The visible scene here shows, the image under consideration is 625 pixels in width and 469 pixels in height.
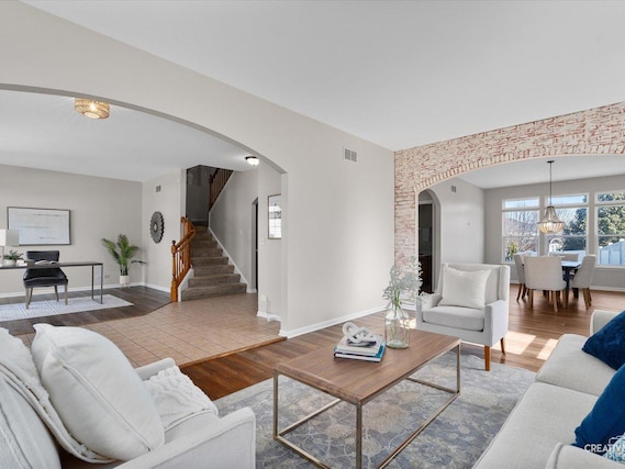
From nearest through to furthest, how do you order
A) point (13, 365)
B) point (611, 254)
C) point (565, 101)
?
1. point (13, 365)
2. point (565, 101)
3. point (611, 254)

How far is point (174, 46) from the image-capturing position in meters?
2.88

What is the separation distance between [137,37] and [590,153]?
513 centimetres

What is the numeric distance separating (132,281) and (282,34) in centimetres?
799

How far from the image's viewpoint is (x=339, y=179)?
16.2 feet

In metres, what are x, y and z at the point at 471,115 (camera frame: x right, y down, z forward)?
(2.10, -1.57, 4.41)

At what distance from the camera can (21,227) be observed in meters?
7.26

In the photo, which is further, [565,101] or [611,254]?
[611,254]

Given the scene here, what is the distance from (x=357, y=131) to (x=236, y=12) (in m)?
2.86

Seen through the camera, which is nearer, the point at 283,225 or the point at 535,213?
the point at 283,225

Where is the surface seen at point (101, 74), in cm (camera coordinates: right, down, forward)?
(-166, -126, 266)

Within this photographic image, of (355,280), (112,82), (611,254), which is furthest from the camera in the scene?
(611,254)

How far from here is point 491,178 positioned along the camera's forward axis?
27.8 feet

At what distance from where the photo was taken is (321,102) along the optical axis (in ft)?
13.3

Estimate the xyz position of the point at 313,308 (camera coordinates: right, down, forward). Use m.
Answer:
(0.02, 0.99, 4.50)

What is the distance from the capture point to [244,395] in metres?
2.64

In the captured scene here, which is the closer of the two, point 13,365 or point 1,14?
point 13,365

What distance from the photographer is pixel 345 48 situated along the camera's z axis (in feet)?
9.60

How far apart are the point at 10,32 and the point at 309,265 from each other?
3424 millimetres

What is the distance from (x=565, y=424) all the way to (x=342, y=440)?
1190 mm

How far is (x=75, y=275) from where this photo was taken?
789 cm

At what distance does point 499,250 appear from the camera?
9835mm

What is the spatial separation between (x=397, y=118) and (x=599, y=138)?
8.01 feet
